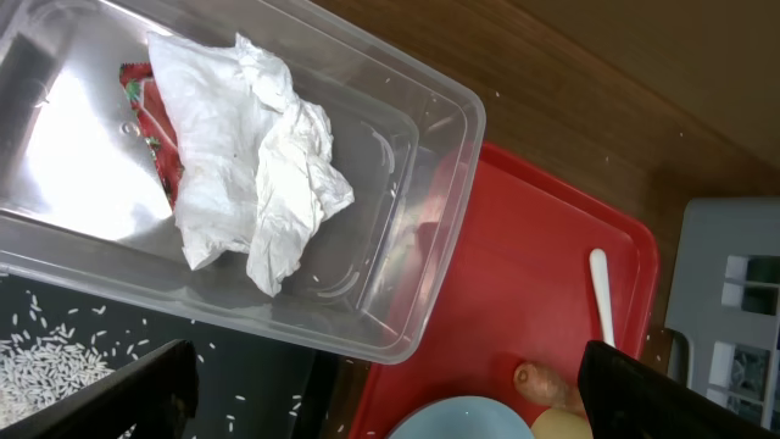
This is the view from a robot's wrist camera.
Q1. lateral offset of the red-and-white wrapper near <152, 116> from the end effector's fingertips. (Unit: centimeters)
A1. left by 16.2 cm

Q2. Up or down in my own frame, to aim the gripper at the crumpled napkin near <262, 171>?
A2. down

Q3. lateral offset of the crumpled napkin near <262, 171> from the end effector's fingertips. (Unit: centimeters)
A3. left by 9.3 cm

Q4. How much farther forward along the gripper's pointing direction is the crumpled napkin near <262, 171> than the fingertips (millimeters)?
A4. 201 mm

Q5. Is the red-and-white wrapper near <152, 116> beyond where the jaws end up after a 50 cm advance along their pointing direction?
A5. no

